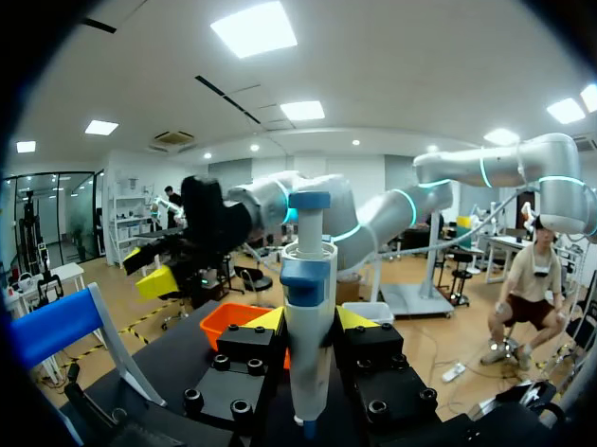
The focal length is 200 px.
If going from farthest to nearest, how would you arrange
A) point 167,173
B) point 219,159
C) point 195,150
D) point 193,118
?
point 219,159, point 167,173, point 195,150, point 193,118

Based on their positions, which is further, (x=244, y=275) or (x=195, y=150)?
(x=195, y=150)

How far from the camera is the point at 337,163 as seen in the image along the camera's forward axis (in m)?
5.068

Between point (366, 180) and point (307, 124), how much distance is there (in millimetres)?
2334

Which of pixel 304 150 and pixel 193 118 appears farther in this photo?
pixel 304 150

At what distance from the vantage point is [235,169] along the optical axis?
5.792 m

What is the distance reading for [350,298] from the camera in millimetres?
2103

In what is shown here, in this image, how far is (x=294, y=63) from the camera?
5.289ft

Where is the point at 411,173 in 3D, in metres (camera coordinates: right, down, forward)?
(3.048, -1.390, 4.734)

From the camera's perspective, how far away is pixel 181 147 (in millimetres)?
3968

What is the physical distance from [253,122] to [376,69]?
7.633 ft

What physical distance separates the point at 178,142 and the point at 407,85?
435.1 centimetres

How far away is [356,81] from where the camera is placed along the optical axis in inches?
74.77

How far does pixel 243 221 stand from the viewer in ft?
0.930

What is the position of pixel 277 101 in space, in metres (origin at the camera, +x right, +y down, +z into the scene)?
(-0.325, -1.759, 2.513)

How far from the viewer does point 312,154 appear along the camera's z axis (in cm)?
510.4

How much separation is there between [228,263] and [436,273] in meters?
3.502

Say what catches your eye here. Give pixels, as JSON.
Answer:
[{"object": "pipette", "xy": [308, 337]}]
